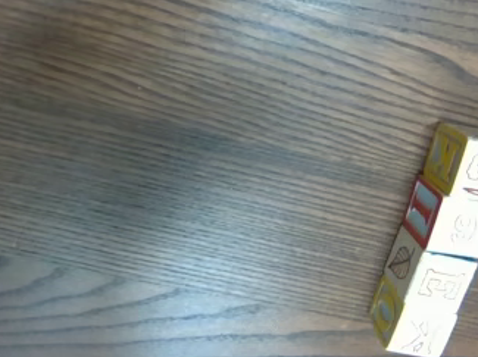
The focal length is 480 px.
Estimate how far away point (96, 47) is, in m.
0.225
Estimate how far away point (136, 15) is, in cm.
22.3
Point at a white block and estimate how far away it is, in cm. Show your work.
Location: (430, 276)
Opposite edges: (411, 306), (436, 254)
Span in pixels = sqrt((436 - 411)^2 + (306 - 254)^2) = 58 px
Real span: about 3.0 cm
Depth = focal length * real span / span in pixels = 480 * 3.0 / 58 = 24.8 cm
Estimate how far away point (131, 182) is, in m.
0.244
